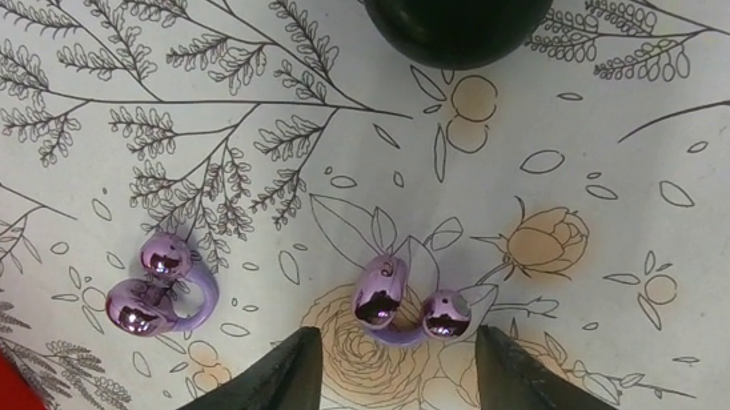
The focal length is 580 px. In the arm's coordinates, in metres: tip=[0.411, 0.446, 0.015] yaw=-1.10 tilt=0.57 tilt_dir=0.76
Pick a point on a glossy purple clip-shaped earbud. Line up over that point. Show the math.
Glossy purple clip-shaped earbud: pixel (139, 302)
Spot straight below the gripper: (402, 330)
Offset right in the picture ≈ -0.069 m
Offset up in the picture ≈ 0.008 m
Picture right, in the arm's axes = (cos(yaw), sin(yaw)) = (cos(-1.10), sin(-1.10)) = (0.454, -0.891)
Picture up, in the arm's axes = (-sin(yaw), cos(yaw)) = (0.891, 0.454)
Move = offset right * picture right + offset up * picture up = -0.069 * (0.454, -0.891) + 0.008 * (0.891, 0.454) = (-0.024, 0.065) m
Goal = tip + move = (0.411, 0.446) + (-0.024, 0.065) = (0.387, 0.511) m
Distance to move = sqrt((-0.024)^2 + 0.065^2) = 0.069 m
Lined up already (within 0.02 m)? 0.069 >= 0.02, so no
